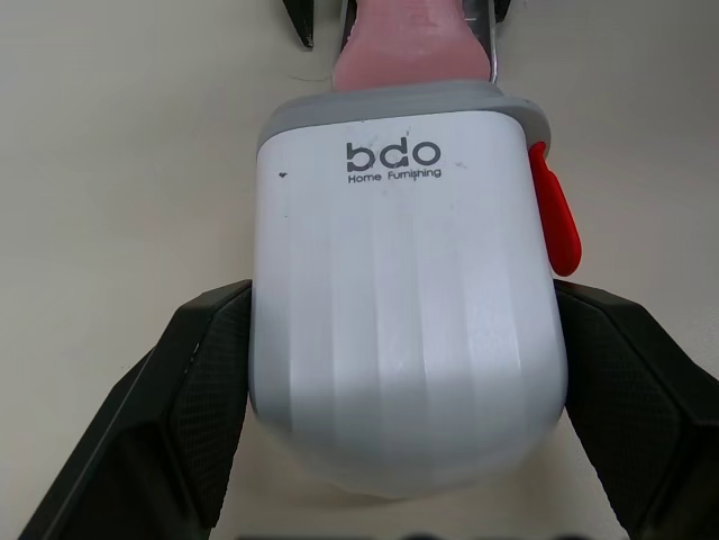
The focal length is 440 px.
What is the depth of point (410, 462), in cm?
7.0
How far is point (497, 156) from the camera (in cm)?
8.9
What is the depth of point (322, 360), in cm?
7.4
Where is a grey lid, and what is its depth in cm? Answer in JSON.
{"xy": [451, 96], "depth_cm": 9.3}
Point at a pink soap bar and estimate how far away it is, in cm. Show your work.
Pixel: (406, 42)
Opposite edges: (347, 46), (473, 35)
Size in pixels = √((473 − 347)² + (46 − 35)²) = 126 px
True size ≈ 3.5 cm
Distance = focal length × true size ÷ size in pixels = 440 × 3.5 ÷ 126 = 12.2 cm
